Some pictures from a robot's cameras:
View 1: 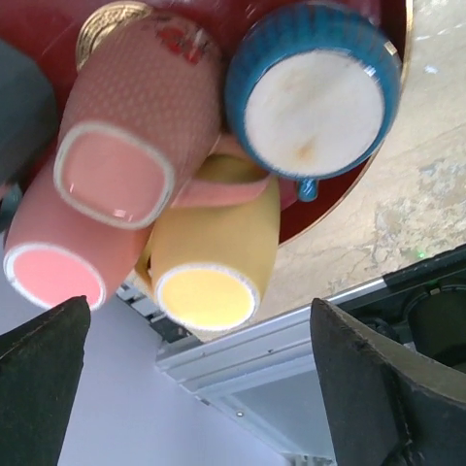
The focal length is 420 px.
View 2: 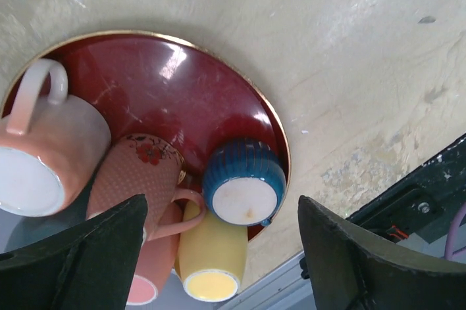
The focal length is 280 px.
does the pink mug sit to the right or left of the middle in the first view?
Left.

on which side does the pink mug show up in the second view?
Left.

